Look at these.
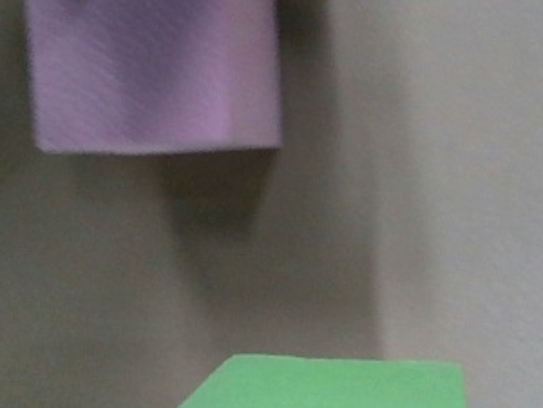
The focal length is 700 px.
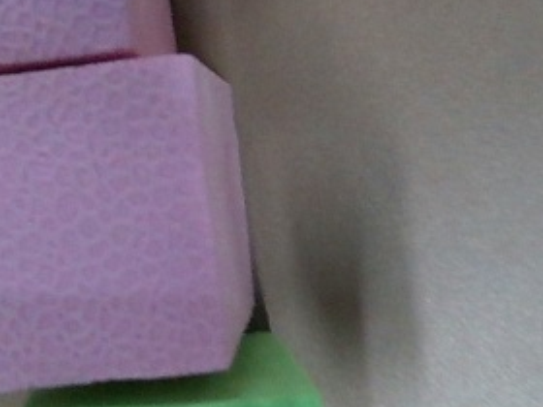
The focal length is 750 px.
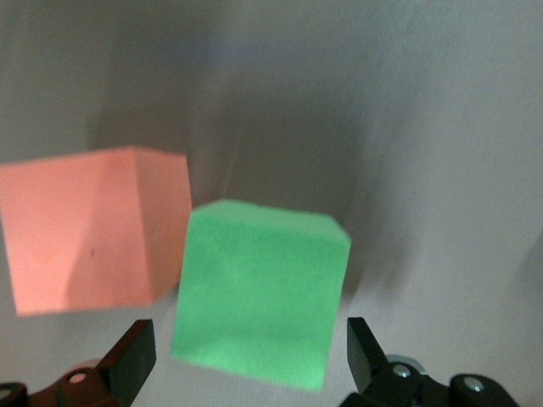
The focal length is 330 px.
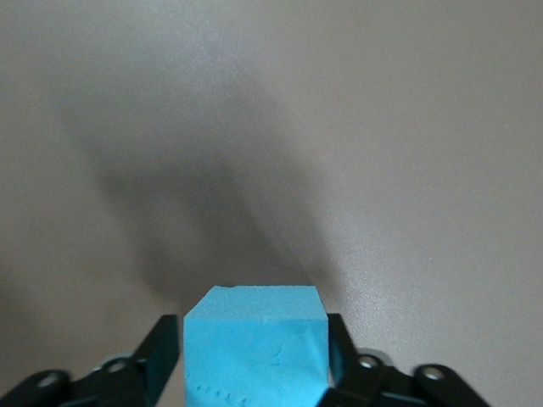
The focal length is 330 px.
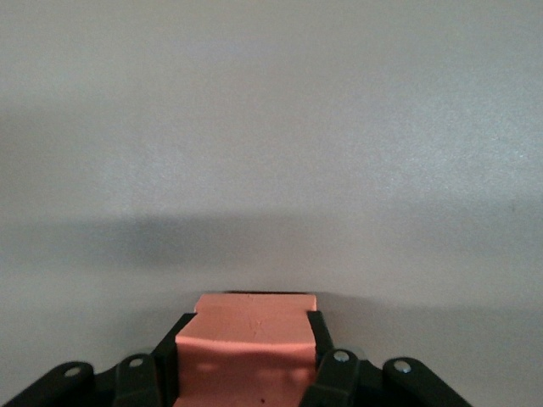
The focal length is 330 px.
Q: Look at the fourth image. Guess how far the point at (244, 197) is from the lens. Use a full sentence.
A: The range from the camera to the point at (244, 197) is 18.7 centimeters.
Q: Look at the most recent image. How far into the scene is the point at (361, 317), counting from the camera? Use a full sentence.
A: The point at (361, 317) sits 17.8 centimeters from the camera.
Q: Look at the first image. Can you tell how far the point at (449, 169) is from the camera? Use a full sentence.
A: The distance between the lens and the point at (449, 169) is 24.7 centimeters.
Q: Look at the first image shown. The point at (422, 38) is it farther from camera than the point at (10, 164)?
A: No.
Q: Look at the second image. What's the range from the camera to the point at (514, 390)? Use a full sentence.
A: Seen from the camera, the point at (514, 390) lies at a depth of 19.8 centimeters.
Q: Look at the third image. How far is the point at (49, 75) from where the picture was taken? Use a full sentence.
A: Seen from the camera, the point at (49, 75) lies at a depth of 18.5 centimeters.
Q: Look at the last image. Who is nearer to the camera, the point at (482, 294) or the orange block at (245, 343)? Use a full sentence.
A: Between the point at (482, 294) and the orange block at (245, 343), the one closer to the camera is the orange block at (245, 343).
